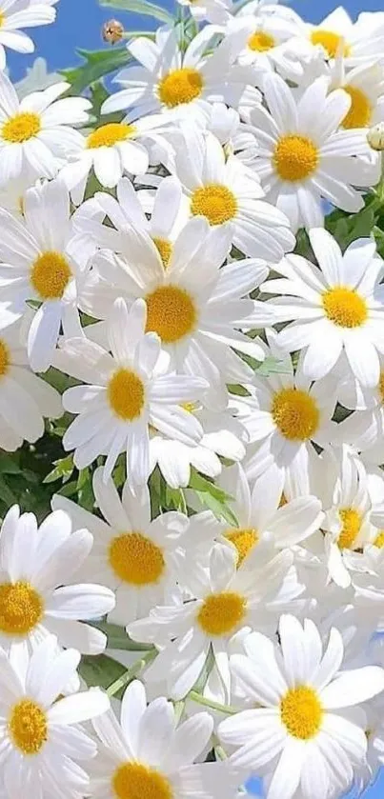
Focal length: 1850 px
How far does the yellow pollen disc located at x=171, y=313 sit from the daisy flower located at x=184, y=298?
0.2 inches

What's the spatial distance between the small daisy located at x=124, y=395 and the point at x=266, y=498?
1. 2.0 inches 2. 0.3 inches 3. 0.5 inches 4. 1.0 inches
1

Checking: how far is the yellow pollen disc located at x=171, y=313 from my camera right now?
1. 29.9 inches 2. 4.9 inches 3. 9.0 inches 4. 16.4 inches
4

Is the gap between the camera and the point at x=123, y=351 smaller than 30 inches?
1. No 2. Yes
2

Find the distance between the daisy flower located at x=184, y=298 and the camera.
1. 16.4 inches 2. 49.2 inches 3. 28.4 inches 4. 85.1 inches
1

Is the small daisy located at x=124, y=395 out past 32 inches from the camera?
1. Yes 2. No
2

